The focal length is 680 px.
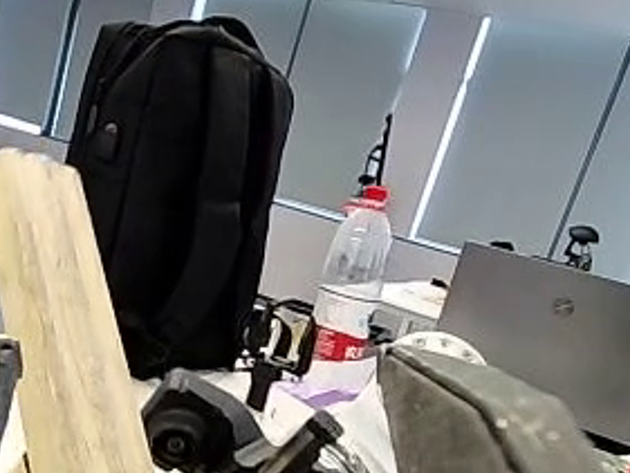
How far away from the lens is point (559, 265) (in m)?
1.14

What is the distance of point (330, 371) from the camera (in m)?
0.77

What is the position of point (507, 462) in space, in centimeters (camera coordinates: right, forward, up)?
(1.8, 6.5, -2.1)

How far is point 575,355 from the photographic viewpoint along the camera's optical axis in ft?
3.73

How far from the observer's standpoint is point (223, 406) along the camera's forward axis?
0.28 m

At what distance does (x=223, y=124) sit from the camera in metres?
0.81

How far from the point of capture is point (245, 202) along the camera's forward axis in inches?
33.55

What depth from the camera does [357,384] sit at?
811 millimetres

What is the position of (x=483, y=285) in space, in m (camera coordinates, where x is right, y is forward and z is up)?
(0.272, 1.166, -0.085)

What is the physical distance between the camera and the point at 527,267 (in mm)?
1152

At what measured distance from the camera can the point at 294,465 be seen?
225 millimetres
